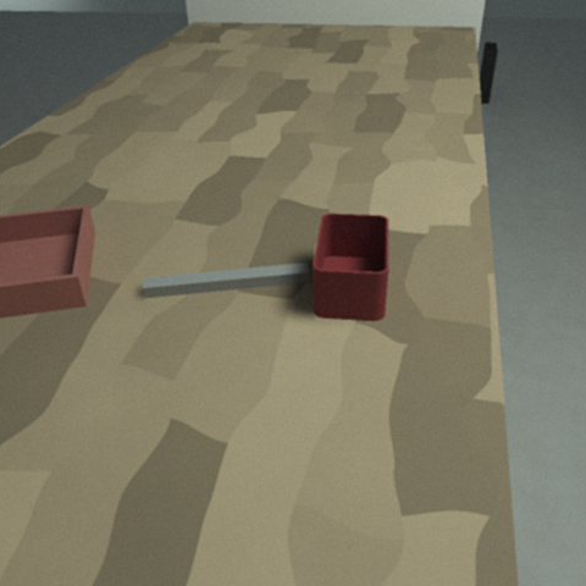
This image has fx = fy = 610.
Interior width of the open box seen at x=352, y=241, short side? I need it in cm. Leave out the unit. 4.7
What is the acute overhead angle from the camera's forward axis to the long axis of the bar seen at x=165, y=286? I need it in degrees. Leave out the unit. 83
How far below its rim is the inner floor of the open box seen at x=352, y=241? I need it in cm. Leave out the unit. 3.8
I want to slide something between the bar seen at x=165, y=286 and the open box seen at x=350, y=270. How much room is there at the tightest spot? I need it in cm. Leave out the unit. 0.6
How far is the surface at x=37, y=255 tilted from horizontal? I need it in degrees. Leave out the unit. 0
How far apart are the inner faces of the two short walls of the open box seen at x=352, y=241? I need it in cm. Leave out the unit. 7.7
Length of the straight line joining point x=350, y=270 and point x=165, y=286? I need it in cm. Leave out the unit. 14.1
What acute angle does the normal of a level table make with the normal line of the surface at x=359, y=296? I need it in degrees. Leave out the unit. 90
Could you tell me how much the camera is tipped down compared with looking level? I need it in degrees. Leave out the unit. 36
